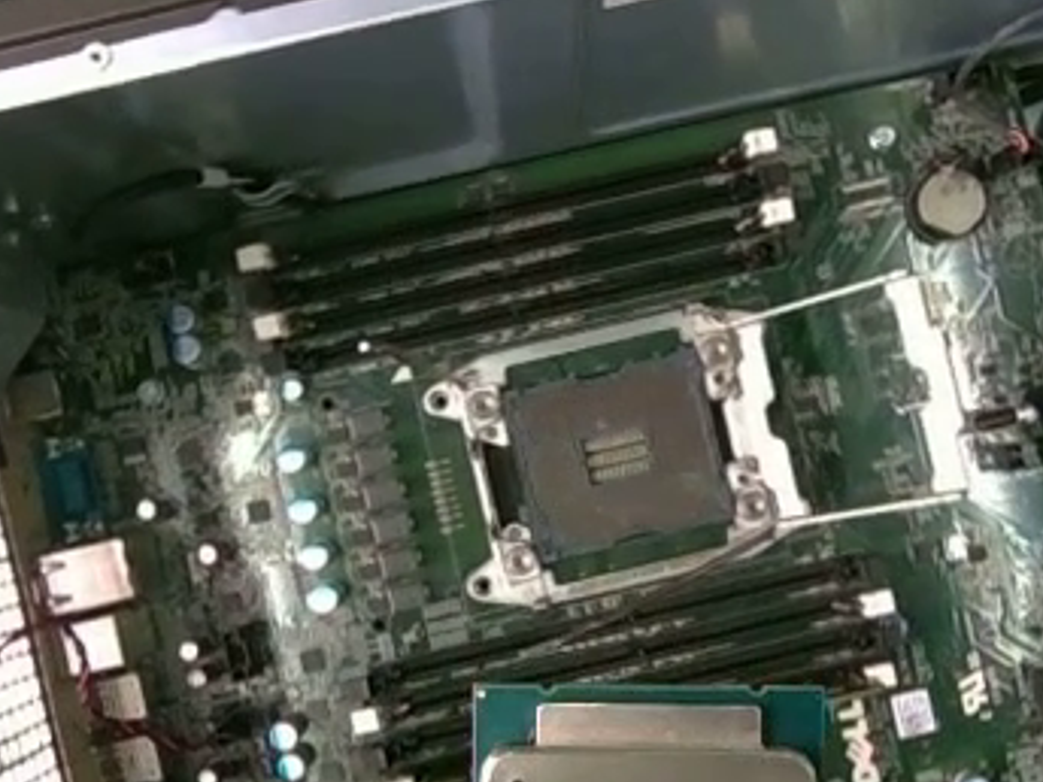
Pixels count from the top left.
Looking through the camera, the chip located at (617, 450) is about 35.2 cm away.
For the chip located at (617, 450), the width is 5.9 cm.
From the lens, the green circuit board located at (244, 398) is about 35.2 cm away.
A straight line from the chip located at (617, 450) to the green circuit board located at (244, 398) would be 11.0 cm long.
